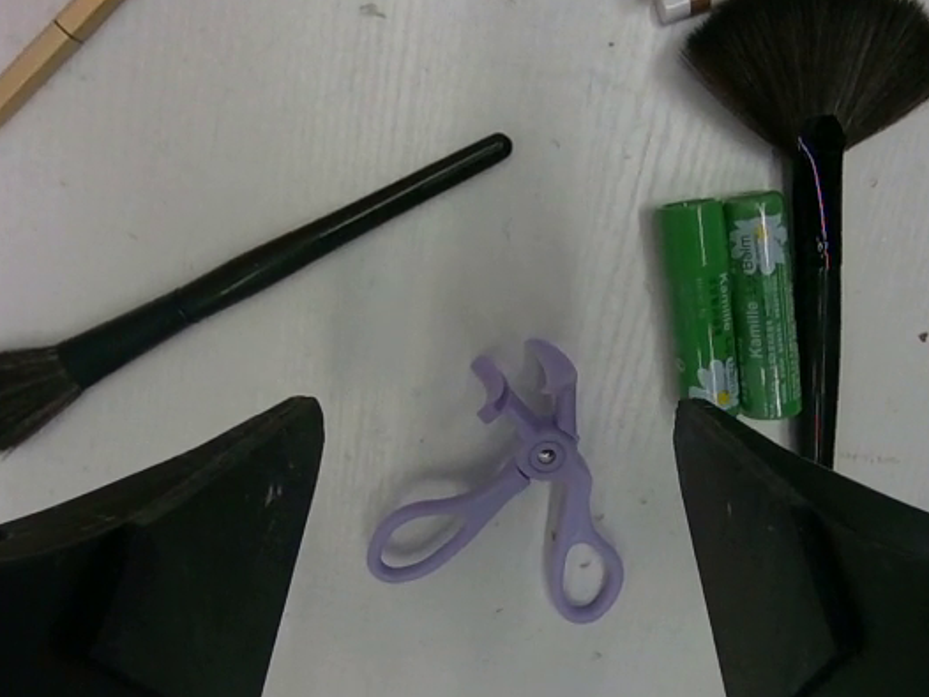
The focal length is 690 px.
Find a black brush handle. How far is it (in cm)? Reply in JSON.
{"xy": [115, 343], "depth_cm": 19.5}
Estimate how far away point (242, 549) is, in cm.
11.1
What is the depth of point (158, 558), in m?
0.086
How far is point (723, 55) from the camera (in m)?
0.185
